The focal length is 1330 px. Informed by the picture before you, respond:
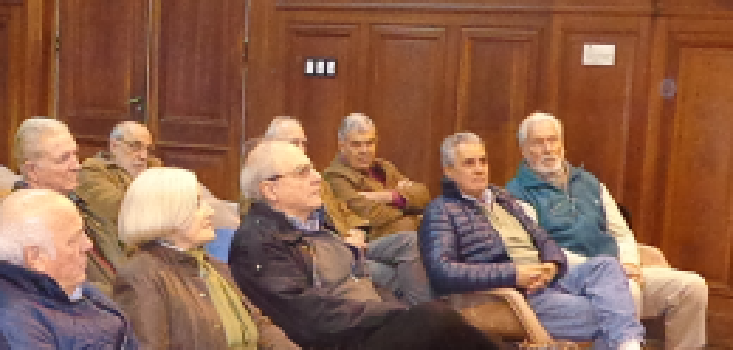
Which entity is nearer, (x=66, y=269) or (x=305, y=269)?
(x=66, y=269)

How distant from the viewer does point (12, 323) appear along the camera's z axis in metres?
2.61

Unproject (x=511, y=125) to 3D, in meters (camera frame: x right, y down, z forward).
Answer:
(0.74, -0.25, 7.11)

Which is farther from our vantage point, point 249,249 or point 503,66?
point 503,66

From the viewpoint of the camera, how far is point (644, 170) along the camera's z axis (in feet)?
22.4

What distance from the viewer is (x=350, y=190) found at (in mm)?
6011

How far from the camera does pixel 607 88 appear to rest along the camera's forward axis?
269 inches

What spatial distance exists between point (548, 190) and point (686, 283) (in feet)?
2.08

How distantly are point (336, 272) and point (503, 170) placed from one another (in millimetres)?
3320

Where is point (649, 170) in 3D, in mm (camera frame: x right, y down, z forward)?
(1388, -16, 6863)

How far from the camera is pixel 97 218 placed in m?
4.82

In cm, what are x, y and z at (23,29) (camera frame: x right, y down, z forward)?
(-207, -89, 795)

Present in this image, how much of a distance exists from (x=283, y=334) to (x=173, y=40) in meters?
4.46

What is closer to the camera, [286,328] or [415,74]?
[286,328]

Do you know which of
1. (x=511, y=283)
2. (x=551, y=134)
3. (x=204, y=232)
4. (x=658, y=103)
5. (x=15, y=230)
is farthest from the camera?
(x=658, y=103)

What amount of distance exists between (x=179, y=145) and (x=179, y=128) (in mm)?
100

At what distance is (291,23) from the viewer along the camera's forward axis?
7.49 m

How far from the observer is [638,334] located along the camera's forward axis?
4.86m

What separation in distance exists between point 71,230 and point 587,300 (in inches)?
103

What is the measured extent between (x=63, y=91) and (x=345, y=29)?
1857mm

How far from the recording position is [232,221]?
16.6 feet

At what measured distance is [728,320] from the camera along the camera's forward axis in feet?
22.5

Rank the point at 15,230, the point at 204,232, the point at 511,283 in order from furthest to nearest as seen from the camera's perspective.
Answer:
1. the point at 511,283
2. the point at 204,232
3. the point at 15,230
